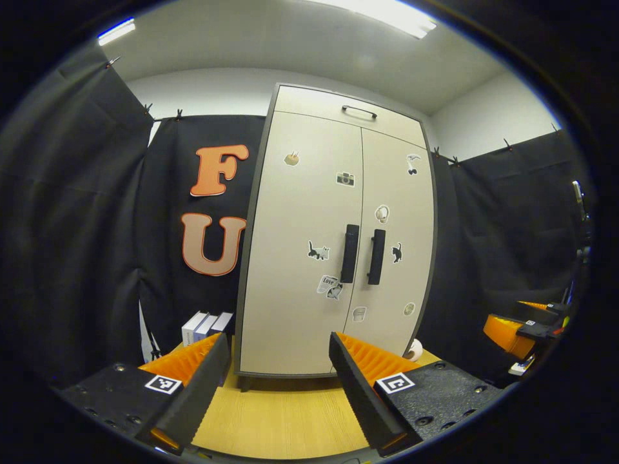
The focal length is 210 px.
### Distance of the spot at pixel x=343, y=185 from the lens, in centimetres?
50.7

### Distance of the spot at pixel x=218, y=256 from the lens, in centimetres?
89.5

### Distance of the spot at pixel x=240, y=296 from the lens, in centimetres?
43.5

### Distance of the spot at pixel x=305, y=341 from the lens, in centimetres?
46.5

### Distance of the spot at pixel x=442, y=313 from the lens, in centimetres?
96.8

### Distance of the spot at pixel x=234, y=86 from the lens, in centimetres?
101.9

